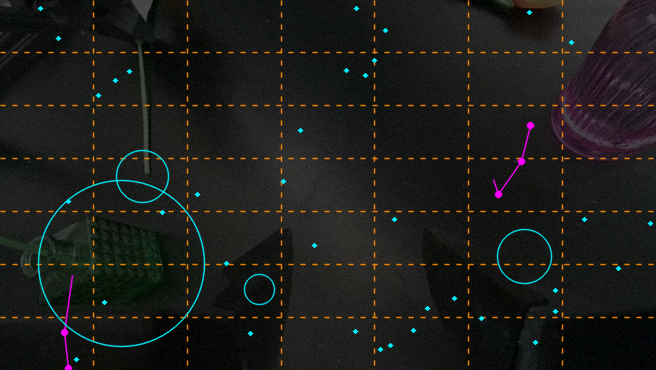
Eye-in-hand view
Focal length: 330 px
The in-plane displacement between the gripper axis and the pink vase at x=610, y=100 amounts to 14.8 cm to the right and 3.5 cm up.
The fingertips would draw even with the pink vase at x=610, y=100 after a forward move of 9.8 cm.
